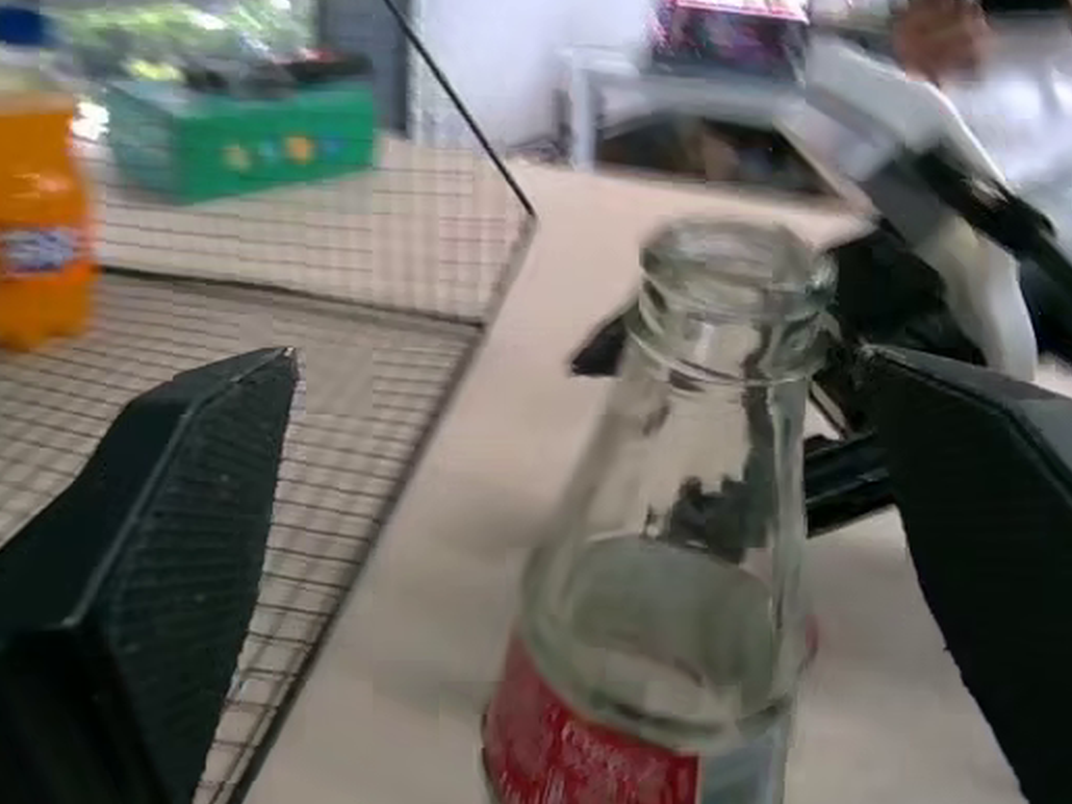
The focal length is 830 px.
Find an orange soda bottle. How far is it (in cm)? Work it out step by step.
Location: (21, 194)
Endpoints: (10, 6), (31, 345)
Span in pixels = sqrt((31 - 10)^2 + (345 - 6)^2) = 340 px
Physical span: about 15.8 cm
Depth = focal length * physical span / span in pixels = 830 * 15.8 / 340 = 38.6 cm
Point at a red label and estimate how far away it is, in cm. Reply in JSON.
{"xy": [554, 763], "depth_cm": 14.7}
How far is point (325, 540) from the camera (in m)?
0.292
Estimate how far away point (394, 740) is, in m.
0.221
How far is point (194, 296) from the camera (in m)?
0.469
